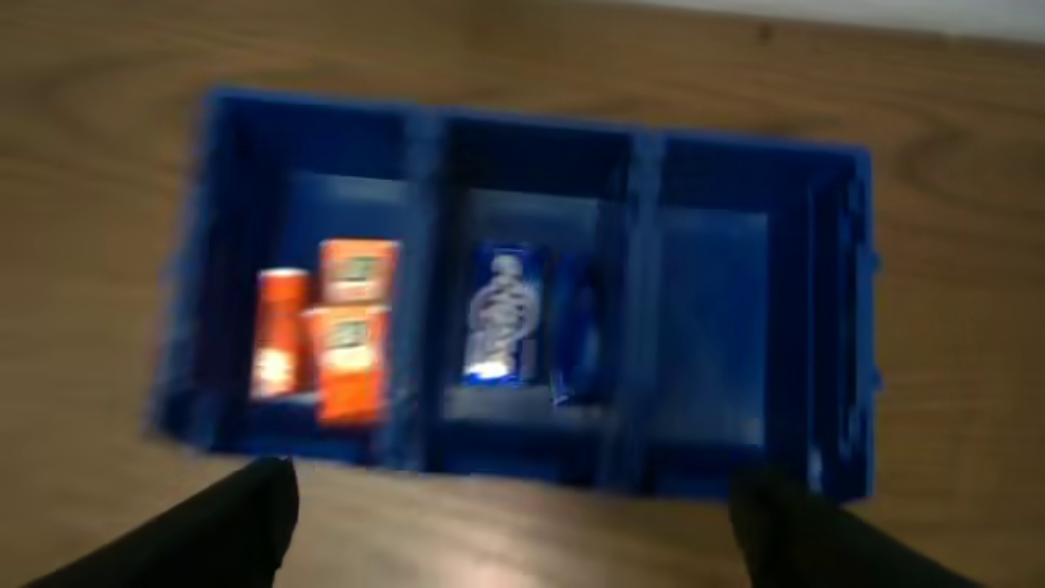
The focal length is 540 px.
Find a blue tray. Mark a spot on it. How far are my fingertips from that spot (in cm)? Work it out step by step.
Where the fingertips would meet: pixel (521, 463), depth ≈ 9.9 cm
Blue tray: pixel (715, 221), depth ≈ 31.2 cm
Ahead = object depth - fingertip depth = 31.2 - 9.9 = 21.3 cm
Right of the fingertips ≈ 11.4 cm
Down from the fingertips ≈ -7.6 cm
Distance = √(ahead² + right² + down²) = √(21.3² + 11.4² + (-7.6)²) = 25.3 cm
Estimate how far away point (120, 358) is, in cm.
29.4
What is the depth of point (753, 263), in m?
0.31
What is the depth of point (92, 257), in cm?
30.3
